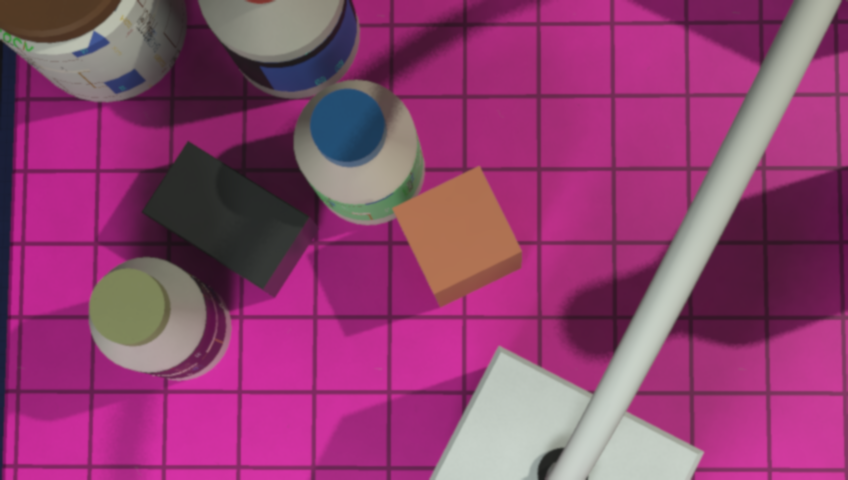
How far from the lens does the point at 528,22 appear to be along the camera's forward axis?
2.737 feet

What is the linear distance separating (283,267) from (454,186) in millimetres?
91

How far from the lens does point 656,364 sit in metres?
0.811

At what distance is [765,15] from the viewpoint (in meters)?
0.829

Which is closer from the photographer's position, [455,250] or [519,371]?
[519,371]

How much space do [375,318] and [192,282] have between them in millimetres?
105

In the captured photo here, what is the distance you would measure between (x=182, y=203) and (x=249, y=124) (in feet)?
0.207

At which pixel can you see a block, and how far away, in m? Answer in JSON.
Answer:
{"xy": [231, 219], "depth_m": 0.788}

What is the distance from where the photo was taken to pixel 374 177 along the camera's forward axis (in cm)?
74.3

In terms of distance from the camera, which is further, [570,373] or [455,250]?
[570,373]

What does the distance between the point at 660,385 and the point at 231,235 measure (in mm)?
203

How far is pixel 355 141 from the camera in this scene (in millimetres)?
721

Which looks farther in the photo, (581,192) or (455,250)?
(581,192)

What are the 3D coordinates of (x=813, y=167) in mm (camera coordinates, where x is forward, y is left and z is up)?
(819, -177, 33)

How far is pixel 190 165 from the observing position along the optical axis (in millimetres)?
792

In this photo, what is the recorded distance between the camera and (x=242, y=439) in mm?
816

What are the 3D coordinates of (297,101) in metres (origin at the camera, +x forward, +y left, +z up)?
(0.835, 0.059, 0.064)

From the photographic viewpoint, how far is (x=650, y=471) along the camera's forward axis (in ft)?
2.293
